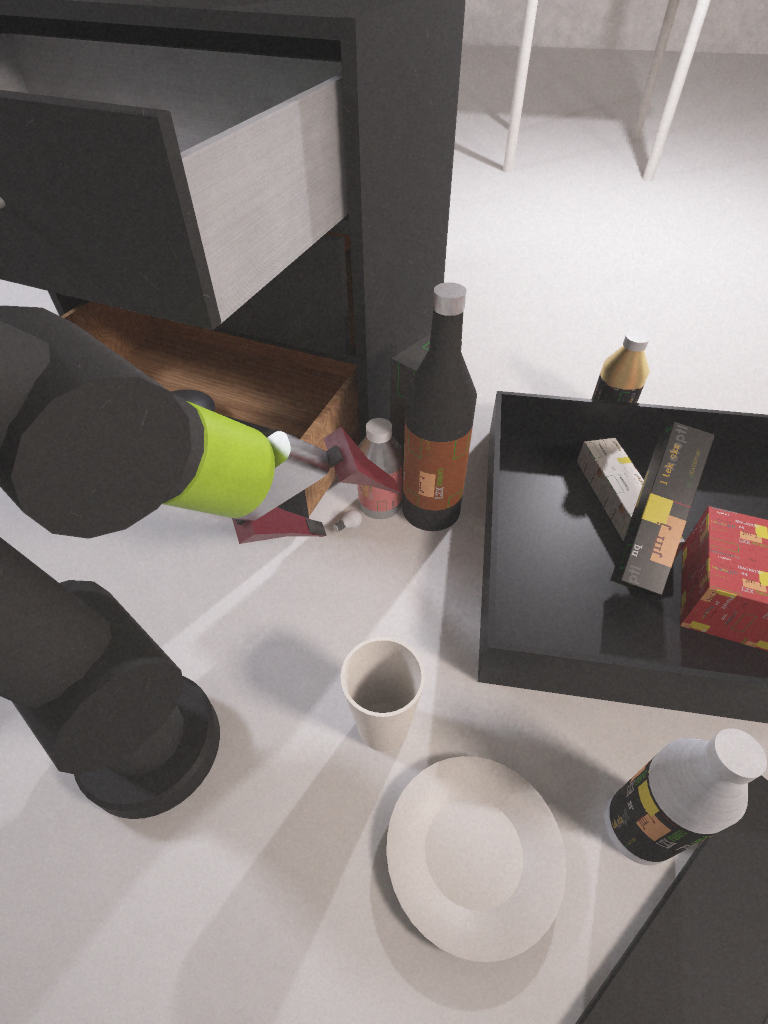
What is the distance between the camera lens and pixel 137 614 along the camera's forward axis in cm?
63.6

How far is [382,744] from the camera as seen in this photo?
0.513 metres

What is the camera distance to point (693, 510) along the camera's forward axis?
0.732 m

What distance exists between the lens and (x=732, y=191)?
1477 millimetres

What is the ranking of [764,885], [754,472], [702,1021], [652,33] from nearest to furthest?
[702,1021]
[764,885]
[754,472]
[652,33]

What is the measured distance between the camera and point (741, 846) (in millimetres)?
470

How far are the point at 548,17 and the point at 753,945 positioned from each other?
3.525m

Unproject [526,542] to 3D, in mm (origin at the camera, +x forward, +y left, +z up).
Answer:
(698, -177, -38)

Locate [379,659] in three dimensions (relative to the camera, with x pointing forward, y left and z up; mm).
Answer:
(509, 4, -134)

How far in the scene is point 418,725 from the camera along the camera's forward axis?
0.551 metres

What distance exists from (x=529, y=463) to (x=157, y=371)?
0.613m

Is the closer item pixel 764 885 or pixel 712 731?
pixel 764 885

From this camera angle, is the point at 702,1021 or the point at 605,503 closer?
the point at 702,1021

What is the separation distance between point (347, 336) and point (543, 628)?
40.1 cm

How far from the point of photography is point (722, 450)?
794 millimetres

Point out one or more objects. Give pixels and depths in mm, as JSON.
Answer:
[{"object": "box", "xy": [662, 509], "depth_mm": 610}]

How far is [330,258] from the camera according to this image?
588 mm

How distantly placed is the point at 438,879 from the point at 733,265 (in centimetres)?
131.1
